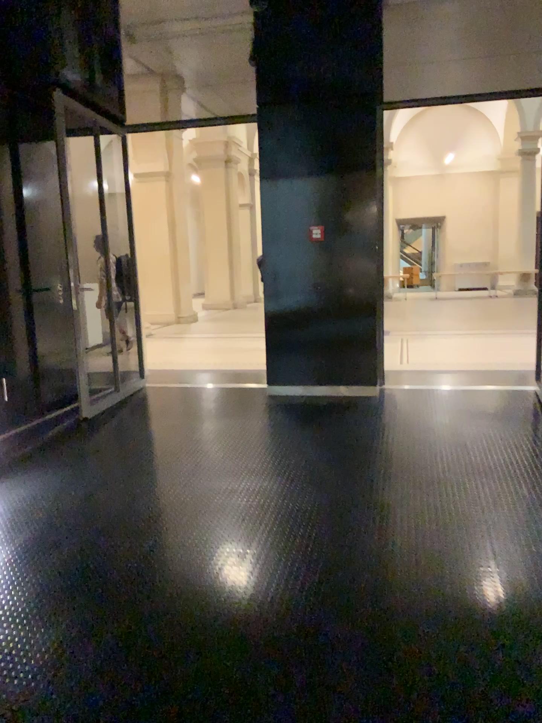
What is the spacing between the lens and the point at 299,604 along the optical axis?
2465 mm

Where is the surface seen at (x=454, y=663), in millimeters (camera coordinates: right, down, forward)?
(632, 1054, 2082)

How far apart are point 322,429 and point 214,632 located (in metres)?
2.39

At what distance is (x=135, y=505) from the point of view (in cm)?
345

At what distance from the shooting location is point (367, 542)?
9.57ft

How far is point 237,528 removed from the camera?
122 inches

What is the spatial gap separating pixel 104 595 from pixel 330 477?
5.16 ft

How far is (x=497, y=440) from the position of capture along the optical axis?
13.6ft

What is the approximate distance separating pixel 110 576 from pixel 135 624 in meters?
0.40

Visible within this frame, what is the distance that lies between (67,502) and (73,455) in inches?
37.7

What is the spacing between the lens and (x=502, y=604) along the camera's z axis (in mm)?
2402

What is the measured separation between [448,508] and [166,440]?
2.23 metres

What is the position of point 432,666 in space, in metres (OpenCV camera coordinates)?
(0.55, 1.06, 2.08)

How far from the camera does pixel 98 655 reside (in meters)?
2.22

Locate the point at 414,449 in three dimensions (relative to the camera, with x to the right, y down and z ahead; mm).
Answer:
(967, 607, 4070)

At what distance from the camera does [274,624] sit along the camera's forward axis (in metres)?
2.35

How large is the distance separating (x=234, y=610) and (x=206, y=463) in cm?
165

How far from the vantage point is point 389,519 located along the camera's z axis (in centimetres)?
312
